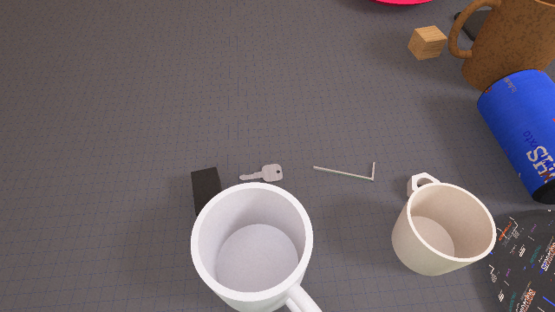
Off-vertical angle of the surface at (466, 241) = 5 deg
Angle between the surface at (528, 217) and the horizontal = 29 deg
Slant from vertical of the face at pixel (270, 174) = 90 deg
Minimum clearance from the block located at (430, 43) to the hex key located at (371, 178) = 18.9 cm
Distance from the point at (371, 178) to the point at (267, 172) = 10.4 cm
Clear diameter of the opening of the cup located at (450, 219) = 5.8 cm
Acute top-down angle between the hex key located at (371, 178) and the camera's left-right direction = 14 deg
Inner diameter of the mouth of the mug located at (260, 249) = 7.3 cm
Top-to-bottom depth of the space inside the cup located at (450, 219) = 5.1 cm
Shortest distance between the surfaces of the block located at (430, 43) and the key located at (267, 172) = 25.3 cm
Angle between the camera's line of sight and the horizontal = 55 deg
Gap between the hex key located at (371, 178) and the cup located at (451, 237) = 4.3 cm
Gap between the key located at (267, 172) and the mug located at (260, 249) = 4.0 cm
